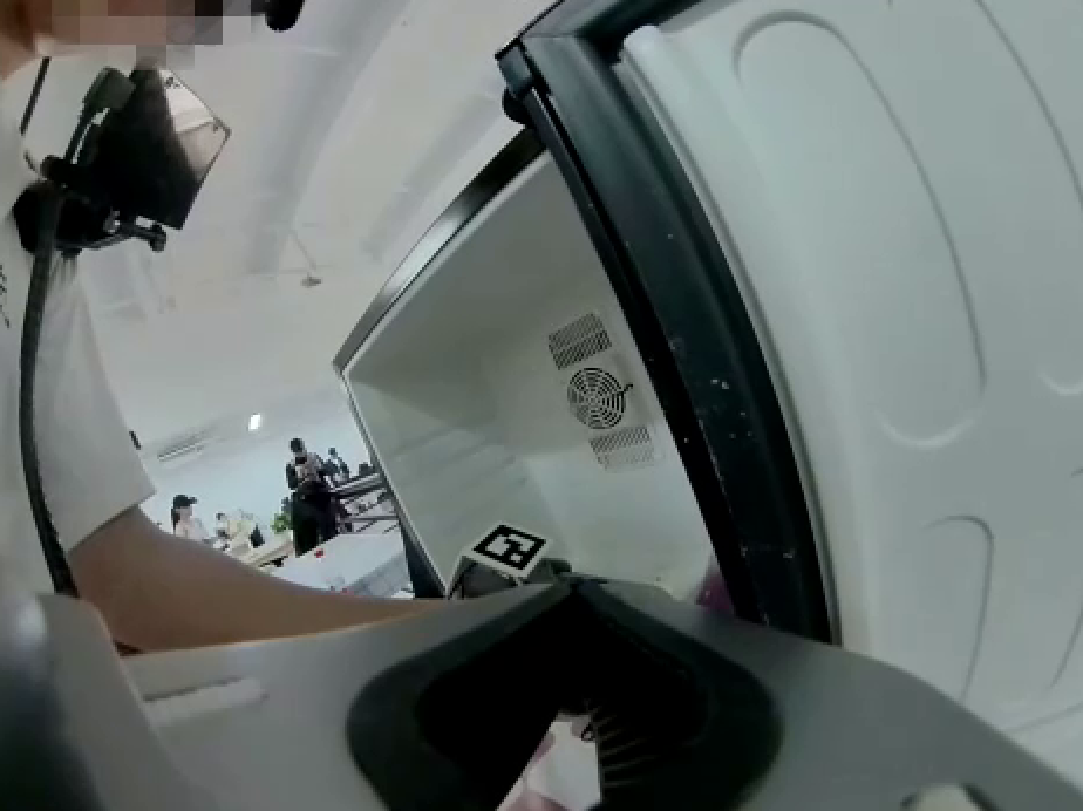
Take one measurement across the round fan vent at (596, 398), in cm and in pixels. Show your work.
Real size ~ 8.0 cm
Opposite edges: (568, 389), (624, 408)
Size in pixels = sqrt((624 - 568)**2 + (408 - 389)**2) = 59 px
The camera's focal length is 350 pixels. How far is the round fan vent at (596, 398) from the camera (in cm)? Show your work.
Depth = focal length * real size / size in pixels = 350 * 8.0 / 59 = 47.5 cm
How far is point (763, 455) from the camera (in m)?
0.109
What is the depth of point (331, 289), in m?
3.742
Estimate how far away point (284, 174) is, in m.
2.166
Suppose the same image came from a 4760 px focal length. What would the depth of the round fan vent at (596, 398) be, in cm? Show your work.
Depth = focal length * real size / size in pixels = 4760 * 8.0 / 59 = 645.4 cm
